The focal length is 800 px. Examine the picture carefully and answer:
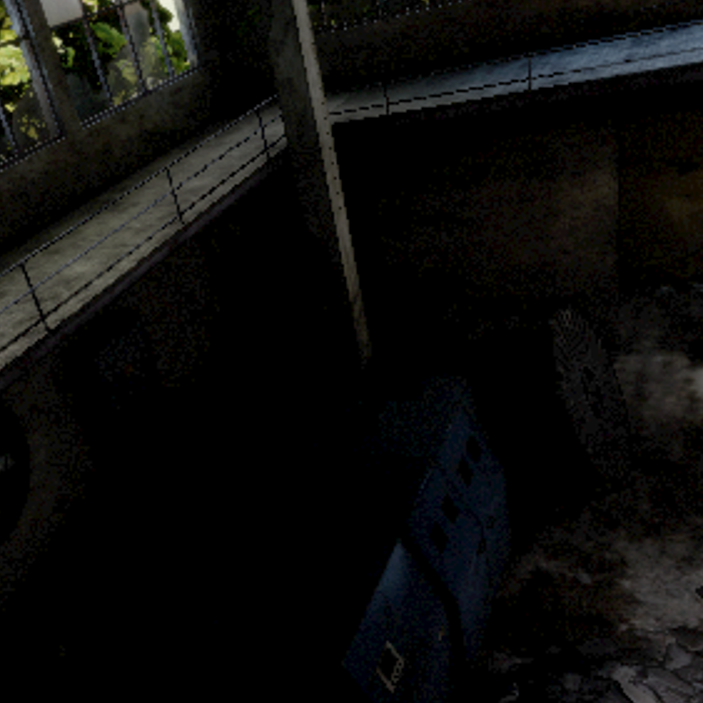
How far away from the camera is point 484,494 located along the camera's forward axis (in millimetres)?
8497

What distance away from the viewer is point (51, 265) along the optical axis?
8658mm

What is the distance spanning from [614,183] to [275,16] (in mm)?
6154

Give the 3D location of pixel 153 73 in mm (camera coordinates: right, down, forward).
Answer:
(-7902, -10696, 30843)

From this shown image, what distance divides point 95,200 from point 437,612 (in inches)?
288

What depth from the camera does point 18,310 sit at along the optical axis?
7520mm

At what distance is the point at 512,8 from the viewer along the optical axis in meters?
13.0

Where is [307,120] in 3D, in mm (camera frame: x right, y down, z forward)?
(-705, -3059, 11066)

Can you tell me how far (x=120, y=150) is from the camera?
11.8m

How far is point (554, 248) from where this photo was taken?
14530 millimetres

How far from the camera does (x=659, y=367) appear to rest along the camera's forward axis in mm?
12350

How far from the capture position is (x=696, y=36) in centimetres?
1153

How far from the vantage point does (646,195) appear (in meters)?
14.0

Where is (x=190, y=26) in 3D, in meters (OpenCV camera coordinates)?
(-2.85, -5.50, 13.74)
